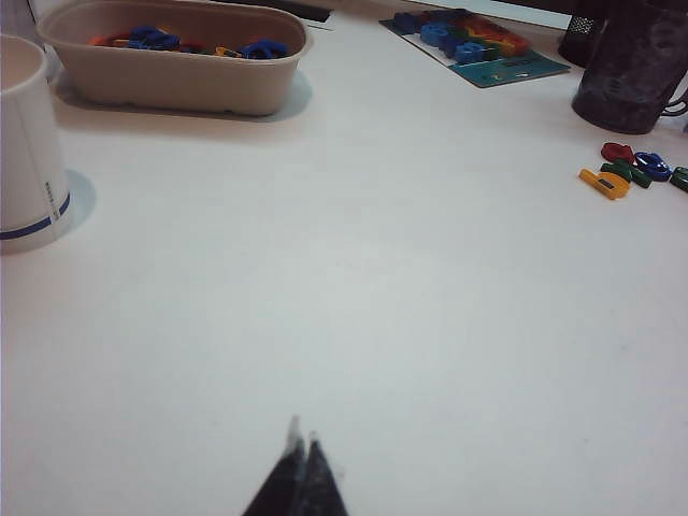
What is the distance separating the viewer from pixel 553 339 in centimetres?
24.3

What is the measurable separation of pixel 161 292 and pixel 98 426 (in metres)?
0.069

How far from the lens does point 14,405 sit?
18.8 cm

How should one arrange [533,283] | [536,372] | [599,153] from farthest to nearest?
[599,153], [533,283], [536,372]

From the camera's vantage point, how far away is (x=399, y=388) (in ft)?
0.696

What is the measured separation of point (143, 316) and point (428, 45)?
16.66 inches

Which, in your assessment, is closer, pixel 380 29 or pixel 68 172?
pixel 68 172

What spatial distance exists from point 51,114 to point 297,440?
181mm

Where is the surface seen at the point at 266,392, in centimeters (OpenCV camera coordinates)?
(-3.5, 5.7, 20.4)

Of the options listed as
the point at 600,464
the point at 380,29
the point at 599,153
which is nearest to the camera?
the point at 600,464

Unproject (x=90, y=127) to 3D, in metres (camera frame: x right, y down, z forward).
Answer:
(-0.176, -0.088, 0.333)

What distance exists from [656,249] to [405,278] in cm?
16.7

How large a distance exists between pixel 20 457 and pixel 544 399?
0.682ft

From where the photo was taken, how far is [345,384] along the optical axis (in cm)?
21.1

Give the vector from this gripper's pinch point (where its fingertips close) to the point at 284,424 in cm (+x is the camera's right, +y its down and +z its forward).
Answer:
(-1.7, 2.9, 9.9)

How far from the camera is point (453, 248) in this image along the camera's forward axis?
0.933 feet

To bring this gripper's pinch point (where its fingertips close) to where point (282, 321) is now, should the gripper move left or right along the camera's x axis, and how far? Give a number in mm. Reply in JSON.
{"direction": "left", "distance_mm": 23}

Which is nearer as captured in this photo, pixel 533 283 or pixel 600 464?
pixel 600 464

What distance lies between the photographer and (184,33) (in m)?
0.405

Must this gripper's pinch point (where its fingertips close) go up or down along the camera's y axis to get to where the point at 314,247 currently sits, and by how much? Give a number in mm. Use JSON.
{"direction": "up", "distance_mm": 42}

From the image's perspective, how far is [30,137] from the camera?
0.694 ft

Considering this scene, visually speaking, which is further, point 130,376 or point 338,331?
point 338,331

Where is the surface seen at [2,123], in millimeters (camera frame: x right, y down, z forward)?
(-140, -54, 196)

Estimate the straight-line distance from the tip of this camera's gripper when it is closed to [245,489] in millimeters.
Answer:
96

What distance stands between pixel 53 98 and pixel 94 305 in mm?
212

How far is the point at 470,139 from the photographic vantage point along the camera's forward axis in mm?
383

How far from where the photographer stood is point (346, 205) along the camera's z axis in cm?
30.2
